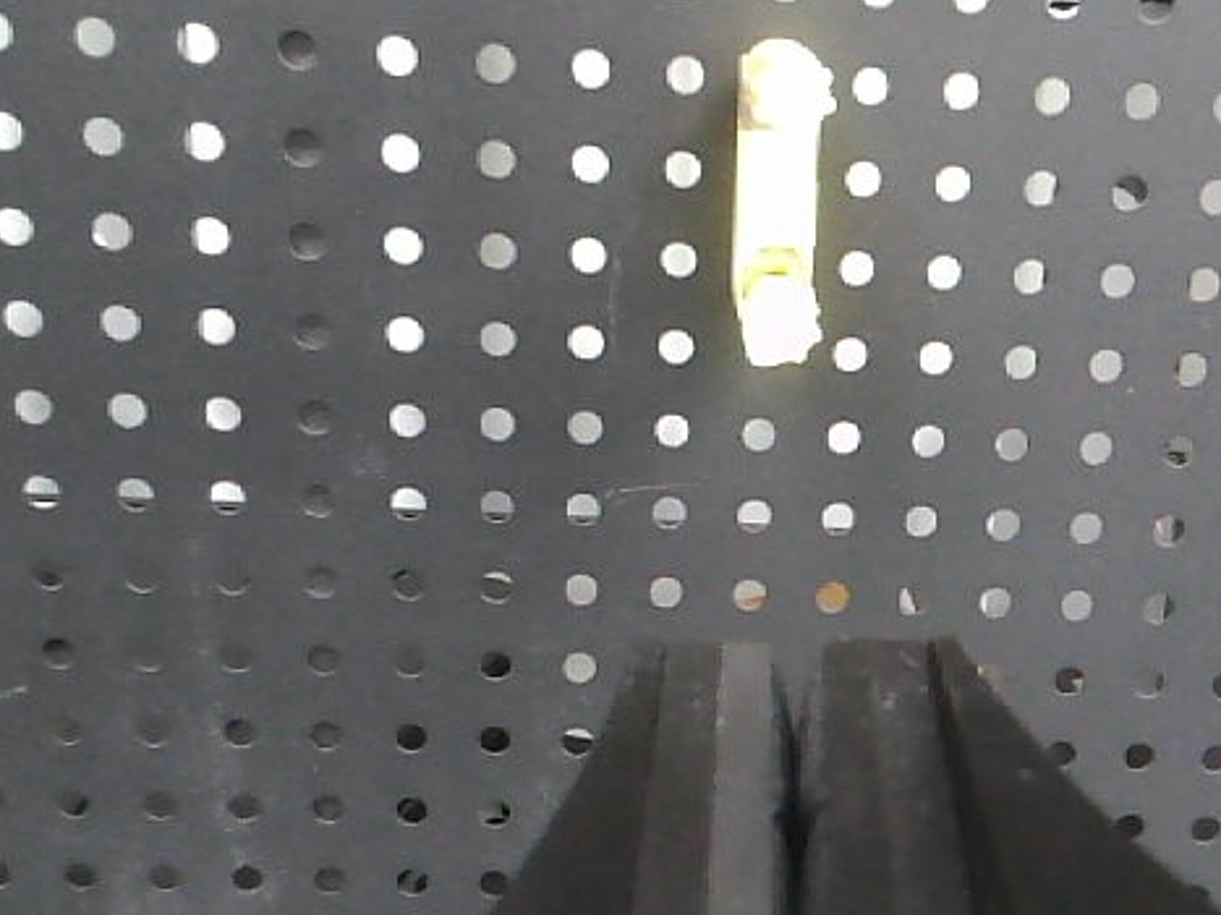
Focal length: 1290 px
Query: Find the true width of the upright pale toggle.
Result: 1.4 cm.
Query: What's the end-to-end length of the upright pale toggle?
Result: 5.6 cm.
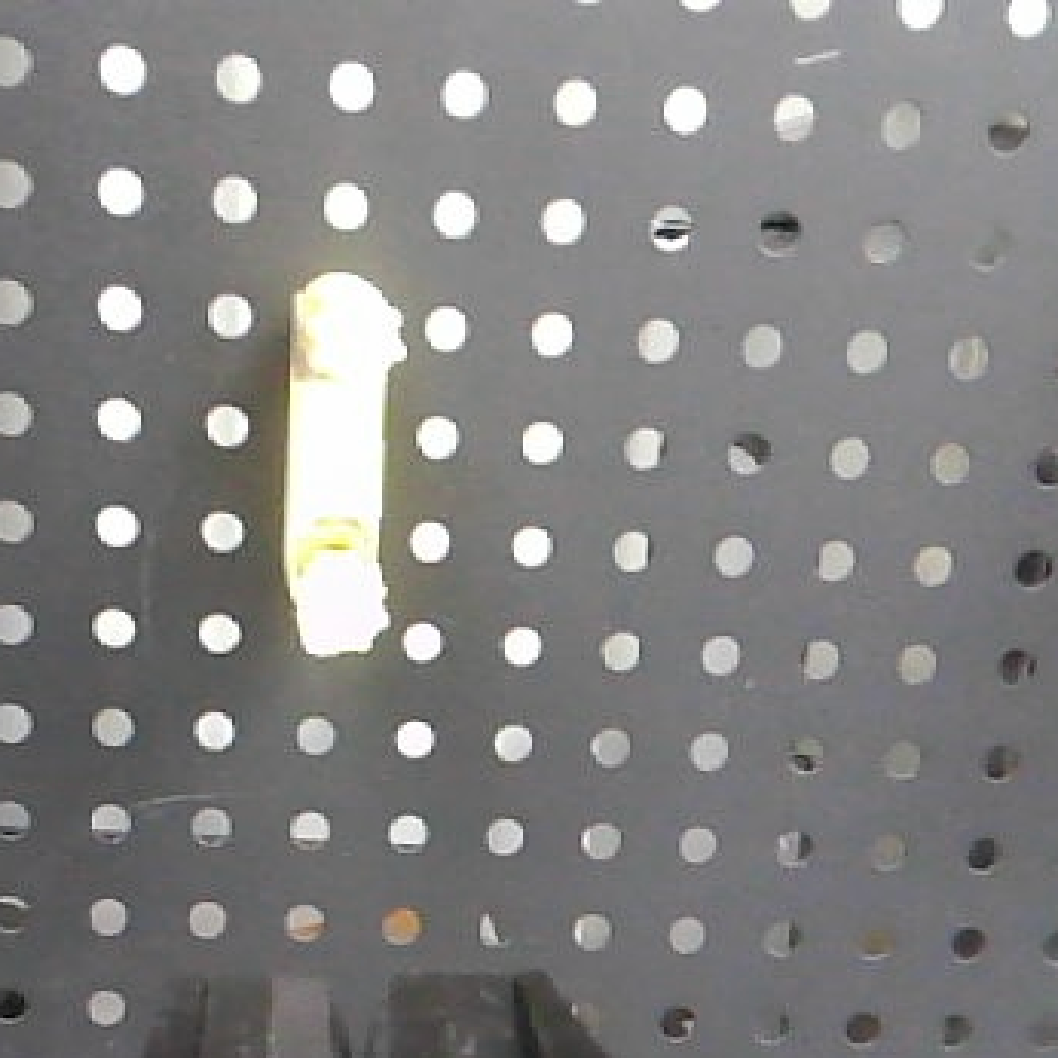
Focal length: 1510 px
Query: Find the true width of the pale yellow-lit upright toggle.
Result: 1.3 cm.
